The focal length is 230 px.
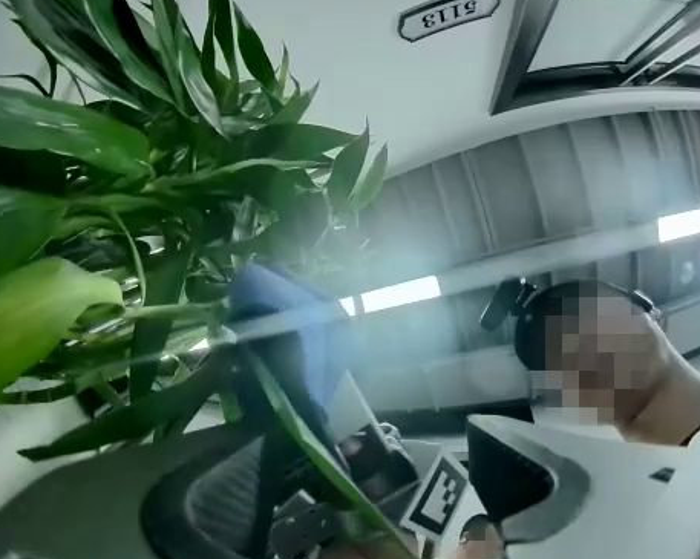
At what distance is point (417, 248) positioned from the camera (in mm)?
2126

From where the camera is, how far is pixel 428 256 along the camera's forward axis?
6.890 ft

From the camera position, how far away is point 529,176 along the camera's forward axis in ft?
5.022

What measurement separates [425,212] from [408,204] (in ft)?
0.562

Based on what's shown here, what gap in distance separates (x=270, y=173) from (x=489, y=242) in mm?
2061

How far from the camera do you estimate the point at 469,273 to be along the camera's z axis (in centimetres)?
191.3

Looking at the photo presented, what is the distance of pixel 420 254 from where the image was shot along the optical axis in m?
2.127

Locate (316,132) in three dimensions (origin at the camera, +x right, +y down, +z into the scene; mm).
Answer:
(-44, -180, 264)

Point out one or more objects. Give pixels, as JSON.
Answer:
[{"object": "leaf", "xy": [307, 438]}]

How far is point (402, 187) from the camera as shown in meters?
2.039

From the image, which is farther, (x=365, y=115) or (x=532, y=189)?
(x=532, y=189)

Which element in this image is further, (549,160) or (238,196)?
(549,160)

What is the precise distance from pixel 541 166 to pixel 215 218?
2272 millimetres

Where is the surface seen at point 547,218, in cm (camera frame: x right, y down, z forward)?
(164.8, -57.2, 153.6)

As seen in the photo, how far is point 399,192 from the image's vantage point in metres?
2.062

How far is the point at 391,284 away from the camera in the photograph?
205.8cm

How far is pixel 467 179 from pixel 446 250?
655mm

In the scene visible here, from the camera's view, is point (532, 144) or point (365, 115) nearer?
point (365, 115)
